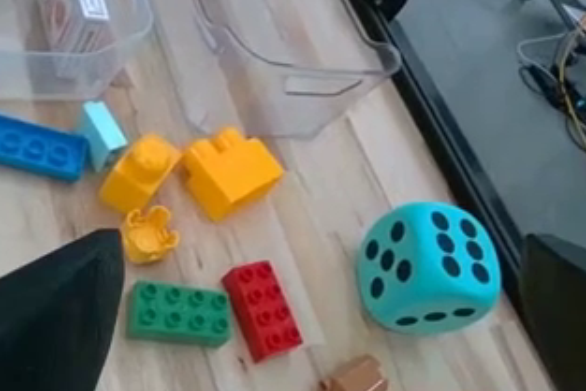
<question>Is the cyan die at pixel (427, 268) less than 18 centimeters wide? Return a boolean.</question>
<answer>True</answer>
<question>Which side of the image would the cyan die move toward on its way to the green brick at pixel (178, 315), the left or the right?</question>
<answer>Left</answer>
